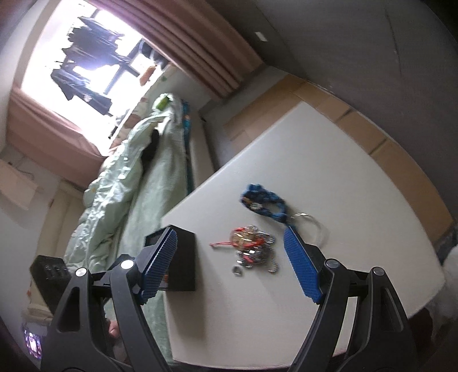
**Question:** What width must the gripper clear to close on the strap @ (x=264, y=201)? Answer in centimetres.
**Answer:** 3.7 centimetres

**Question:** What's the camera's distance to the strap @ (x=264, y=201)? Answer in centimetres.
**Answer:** 24.6 centimetres

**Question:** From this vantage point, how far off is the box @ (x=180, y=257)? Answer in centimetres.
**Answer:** 27.6 centimetres

